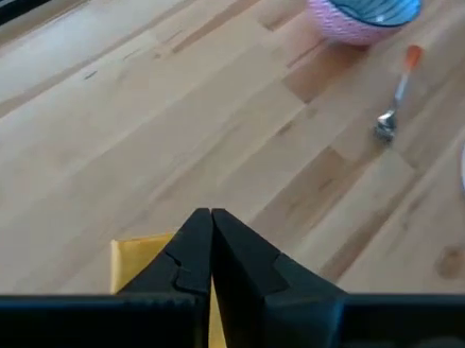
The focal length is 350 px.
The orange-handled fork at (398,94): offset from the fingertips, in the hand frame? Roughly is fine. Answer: 23 centimetres right, 0 centimetres up, 30 centimetres forward
